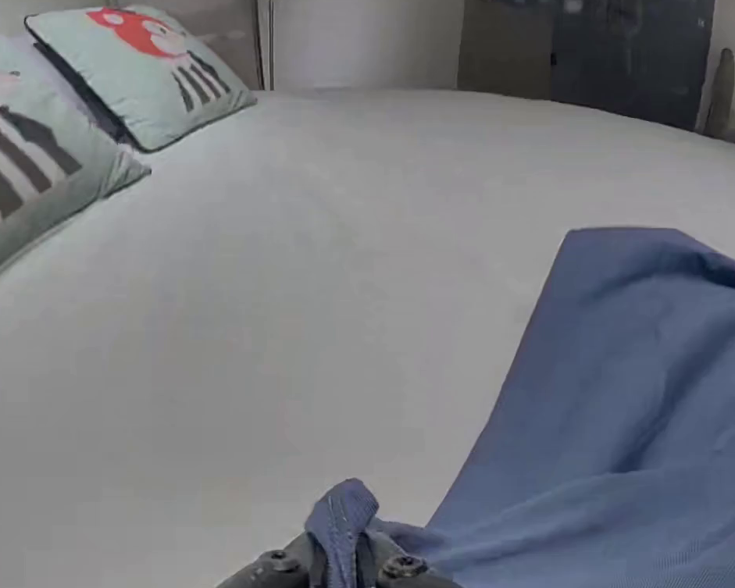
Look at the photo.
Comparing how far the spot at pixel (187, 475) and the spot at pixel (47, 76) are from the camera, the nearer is the spot at pixel (187, 475).
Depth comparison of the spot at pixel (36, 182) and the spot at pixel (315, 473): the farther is the spot at pixel (36, 182).
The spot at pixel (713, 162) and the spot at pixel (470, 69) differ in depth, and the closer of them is the spot at pixel (713, 162).
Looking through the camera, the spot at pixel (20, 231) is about 38 centimeters away.
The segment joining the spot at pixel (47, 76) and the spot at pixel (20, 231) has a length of 50 centimeters.
